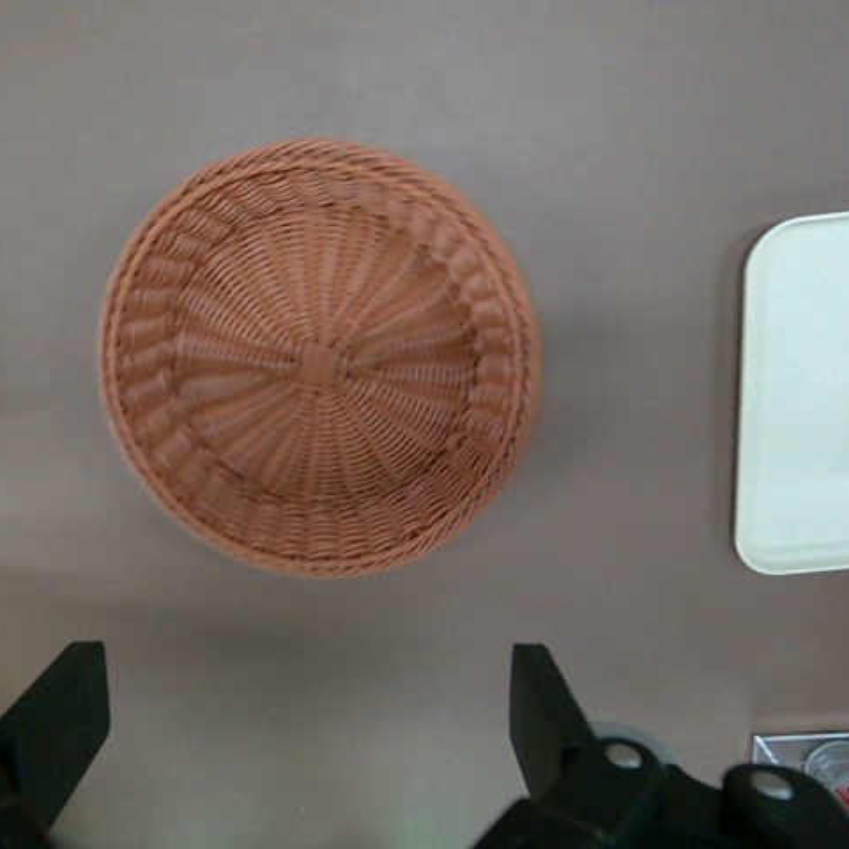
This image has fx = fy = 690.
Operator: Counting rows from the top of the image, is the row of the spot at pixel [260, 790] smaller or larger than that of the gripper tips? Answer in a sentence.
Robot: The row number is larger for the spot at pixel [260, 790].
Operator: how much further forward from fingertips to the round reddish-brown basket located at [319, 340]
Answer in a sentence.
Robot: Along the tool axis, the round reddish-brown basket located at [319, 340] sits beyond the tool tip by 34.0 cm.
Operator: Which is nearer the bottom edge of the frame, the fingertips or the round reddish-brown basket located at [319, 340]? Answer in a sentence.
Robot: The fingertips are closer to the bottom edge than the round reddish-brown basket located at [319, 340].
